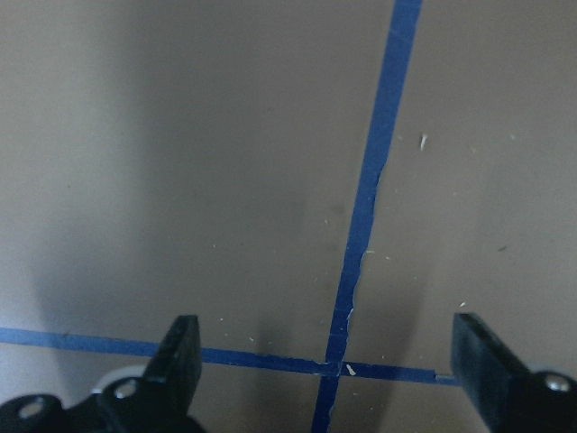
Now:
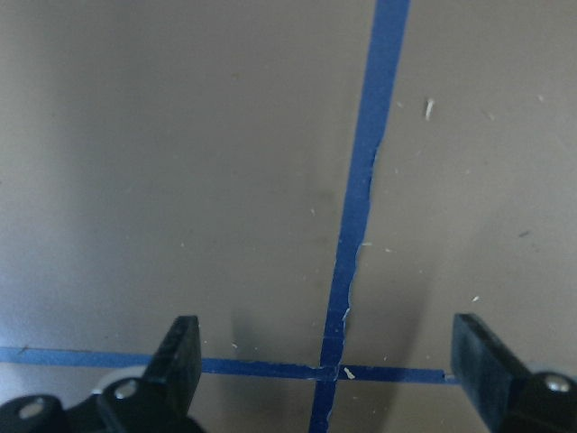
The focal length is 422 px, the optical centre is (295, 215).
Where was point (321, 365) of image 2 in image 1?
[326, 361]
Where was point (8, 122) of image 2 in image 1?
[83, 138]
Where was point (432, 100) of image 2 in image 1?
[426, 135]
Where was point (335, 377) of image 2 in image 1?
[338, 373]
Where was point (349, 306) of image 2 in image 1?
[353, 306]
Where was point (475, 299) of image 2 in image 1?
[462, 304]
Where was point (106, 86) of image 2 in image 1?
[166, 113]
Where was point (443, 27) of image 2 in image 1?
[435, 78]
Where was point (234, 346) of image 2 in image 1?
[251, 340]
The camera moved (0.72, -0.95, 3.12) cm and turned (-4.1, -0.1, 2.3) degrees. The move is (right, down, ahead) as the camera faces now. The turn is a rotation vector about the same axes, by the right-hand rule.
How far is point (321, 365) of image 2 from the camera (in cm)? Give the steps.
Same point in image 1: (326, 361)
Lens distortion: small
With the camera's turn undone = (326, 361) rotated by (4.1, 0.1, -2.3) degrees = (331, 327)
Shift in y = 327 - 365 = -38 px
Pixels from centre = 327 - 215 = 112 px
Depth = (focal length * move down - pixels from centre * move ahead) / shift = (422 * (-0.95) - 112 * 3.12) / (-38) = (-400.9 - 349.44) / (-38) = -750.34 / (-38) = 19.7 cm
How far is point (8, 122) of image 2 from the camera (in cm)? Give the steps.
Same point in image 1: (83, 138)
Lens distortion: small
With the camera's turn undone = (83, 138) rotated by (4.1, 0.1, -2.3) degrees = (77, 115)
Shift in x = 77 - 8 = 69 px
Pixels from centre = 77 - 295 = -218 px
Depth = (focal length * move right - pixels from centre * move ahead) / shift = (422 * 0.72 - (-218) * 3.12) / 69 = (303.84 - (-680.16)) / 69 = 984 / 69 = 14.3 cm
